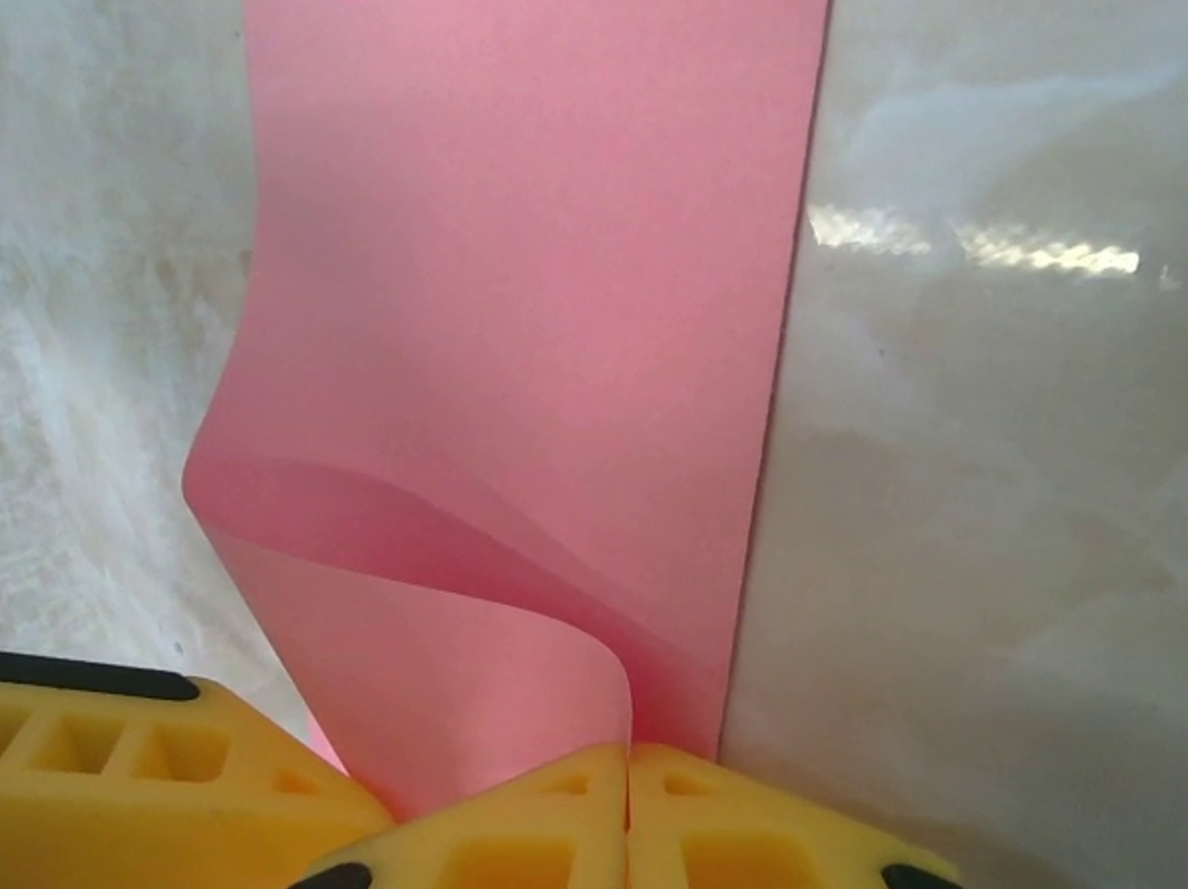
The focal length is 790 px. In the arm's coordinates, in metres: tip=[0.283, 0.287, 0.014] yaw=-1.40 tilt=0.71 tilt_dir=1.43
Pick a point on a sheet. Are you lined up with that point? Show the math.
Sheet: pixel (528, 259)
Where the gripper would land, going straight down: (653, 765)
Gap right in the image ~ -0.015 m
Gap up in the image ~ 0.060 m
Image right, in the arm's axes = (cos(yaw), sin(yaw)) = (cos(-1.40), sin(-1.40)) = (0.170, -0.985)
Image up, in the arm's axes = (-sin(yaw), cos(yaw)) = (0.985, 0.170)
Move = gap right * image right + gap up * image up = -0.015 * (0.170, -0.985) + 0.060 * (0.985, 0.170) = (0.057, 0.025) m
New position = tip + move = (0.283, 0.287) + (0.057, 0.025) = (0.340, 0.312) m
Distance to move = sqrt(0.057**2 + 0.025**2) = 0.062 m
Lined up (within 0.02 m)? 0.062 >= 0.02, so no
